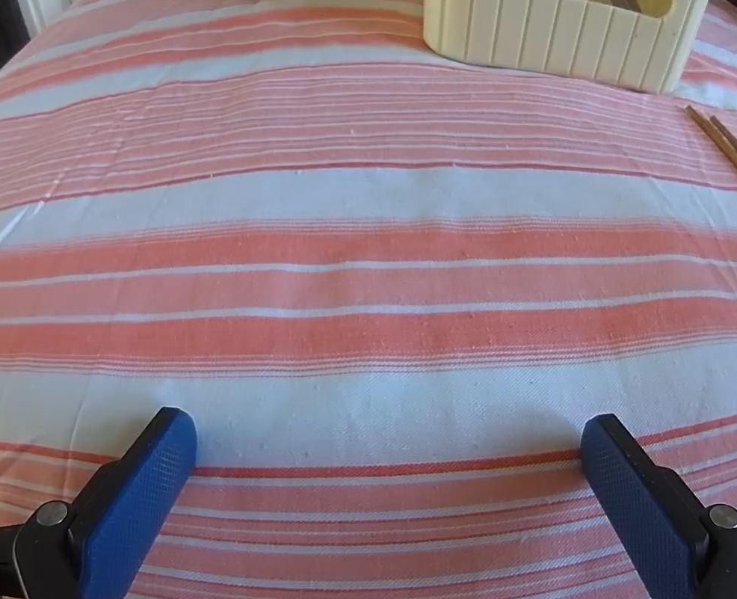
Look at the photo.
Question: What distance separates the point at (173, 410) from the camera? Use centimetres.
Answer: Its depth is about 10.5 centimetres.

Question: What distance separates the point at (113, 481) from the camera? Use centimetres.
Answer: Its depth is about 7.6 centimetres.

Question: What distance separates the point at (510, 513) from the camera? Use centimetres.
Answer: Its depth is about 9.9 centimetres.

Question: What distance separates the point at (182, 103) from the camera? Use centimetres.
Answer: Its depth is about 19.8 centimetres.

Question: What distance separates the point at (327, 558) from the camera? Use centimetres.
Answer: Its depth is about 9.4 centimetres.

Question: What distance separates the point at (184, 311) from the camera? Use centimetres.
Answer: Its depth is about 13.2 centimetres.

